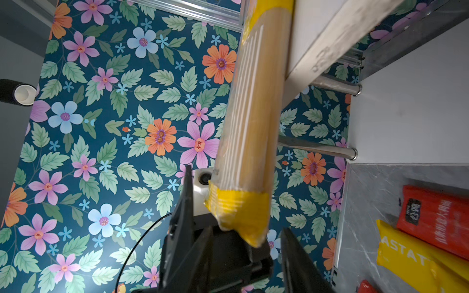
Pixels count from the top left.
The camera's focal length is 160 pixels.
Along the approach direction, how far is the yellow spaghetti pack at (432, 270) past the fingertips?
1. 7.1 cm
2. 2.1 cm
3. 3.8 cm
1
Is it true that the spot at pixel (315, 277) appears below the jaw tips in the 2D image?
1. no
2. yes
2
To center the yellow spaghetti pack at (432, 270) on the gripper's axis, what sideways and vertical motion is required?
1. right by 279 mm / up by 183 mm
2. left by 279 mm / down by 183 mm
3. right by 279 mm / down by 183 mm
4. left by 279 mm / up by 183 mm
3
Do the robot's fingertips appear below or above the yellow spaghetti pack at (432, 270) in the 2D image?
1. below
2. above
2
